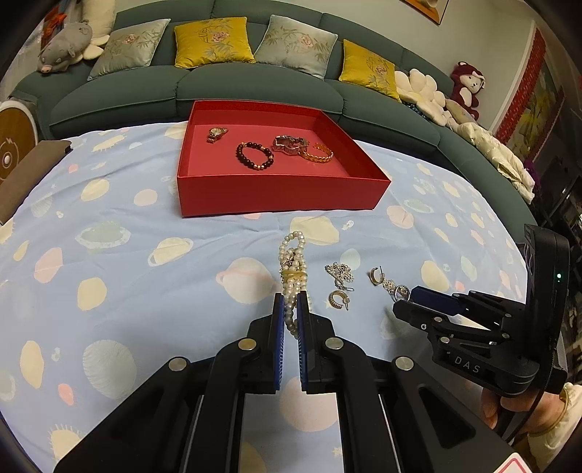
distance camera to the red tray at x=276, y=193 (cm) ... 21.7
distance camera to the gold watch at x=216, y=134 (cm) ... 30.0
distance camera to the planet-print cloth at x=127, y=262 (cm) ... 16.0
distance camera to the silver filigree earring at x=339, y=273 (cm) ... 20.9
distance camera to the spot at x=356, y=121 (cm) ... 87.7
